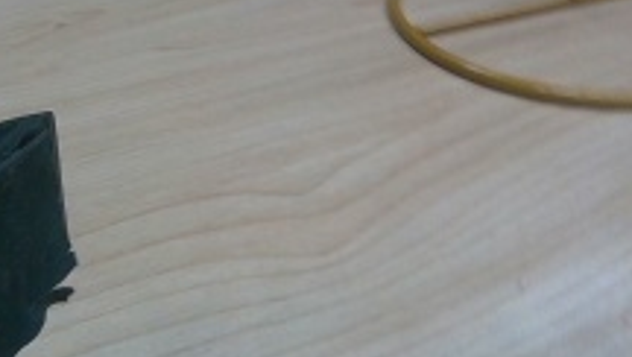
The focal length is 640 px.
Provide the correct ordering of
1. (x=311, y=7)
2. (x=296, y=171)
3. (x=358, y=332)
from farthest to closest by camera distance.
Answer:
(x=311, y=7) > (x=296, y=171) > (x=358, y=332)

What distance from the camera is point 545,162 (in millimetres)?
199

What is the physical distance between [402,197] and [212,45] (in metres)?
0.12

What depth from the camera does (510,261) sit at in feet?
0.56

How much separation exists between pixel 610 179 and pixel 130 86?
17.2cm

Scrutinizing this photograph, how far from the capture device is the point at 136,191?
19.8 cm

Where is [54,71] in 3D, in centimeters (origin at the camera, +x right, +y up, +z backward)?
(-10.8, 4.4, -25.6)

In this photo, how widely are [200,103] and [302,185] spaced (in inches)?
2.38

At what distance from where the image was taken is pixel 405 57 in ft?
0.82

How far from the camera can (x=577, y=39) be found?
254 millimetres

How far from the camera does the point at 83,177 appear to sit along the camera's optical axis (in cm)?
20.4

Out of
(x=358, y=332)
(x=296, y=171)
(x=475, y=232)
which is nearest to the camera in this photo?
(x=358, y=332)

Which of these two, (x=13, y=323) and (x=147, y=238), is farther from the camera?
(x=147, y=238)

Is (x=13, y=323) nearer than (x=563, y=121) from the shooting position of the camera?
Yes

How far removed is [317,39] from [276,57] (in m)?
0.02

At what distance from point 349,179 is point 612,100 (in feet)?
0.32

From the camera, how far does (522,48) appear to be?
0.823 ft

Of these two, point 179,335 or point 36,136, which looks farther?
point 179,335

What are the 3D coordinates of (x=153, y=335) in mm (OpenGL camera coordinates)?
(-40, -38, -157)

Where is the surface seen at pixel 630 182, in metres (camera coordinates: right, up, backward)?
(0.093, -0.001, -0.191)

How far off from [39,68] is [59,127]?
0.05 meters

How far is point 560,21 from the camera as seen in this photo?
26.6cm

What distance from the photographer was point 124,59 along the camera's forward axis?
260 mm
